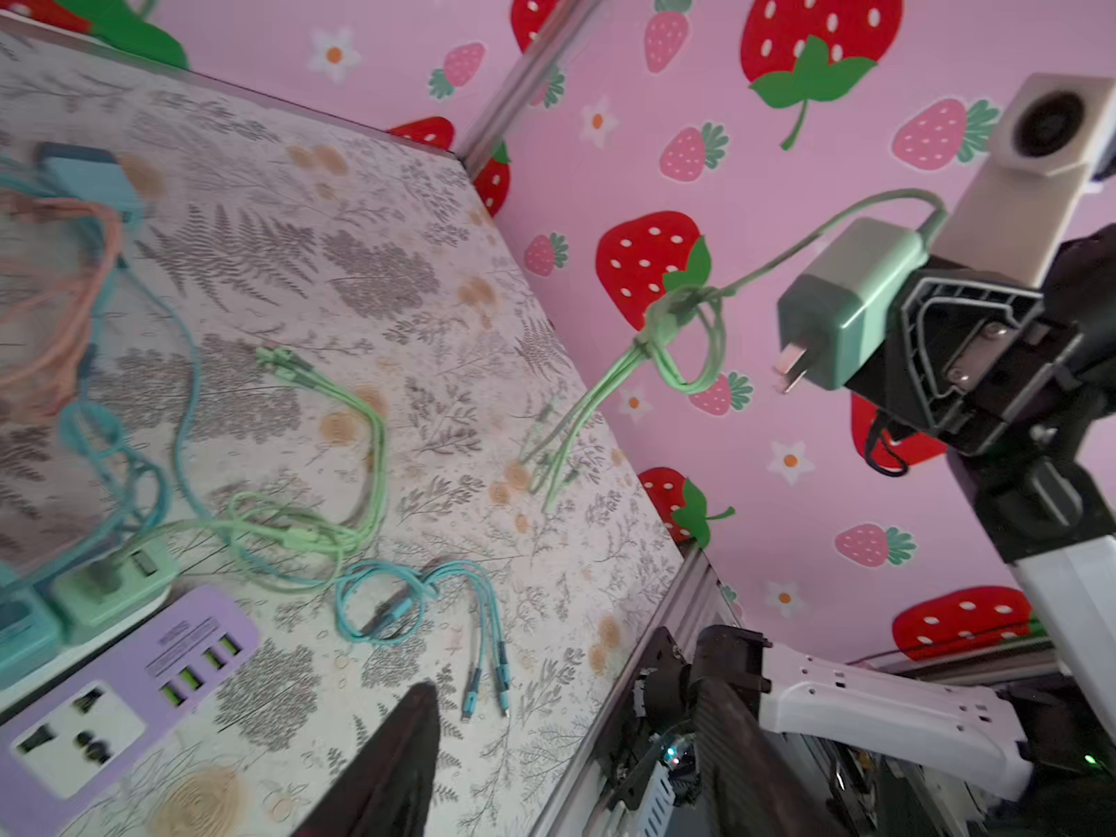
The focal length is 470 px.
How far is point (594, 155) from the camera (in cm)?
71.9
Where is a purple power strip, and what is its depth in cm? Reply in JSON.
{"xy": [202, 635], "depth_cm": 26.4}
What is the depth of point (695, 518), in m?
0.79
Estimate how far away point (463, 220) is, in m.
0.69
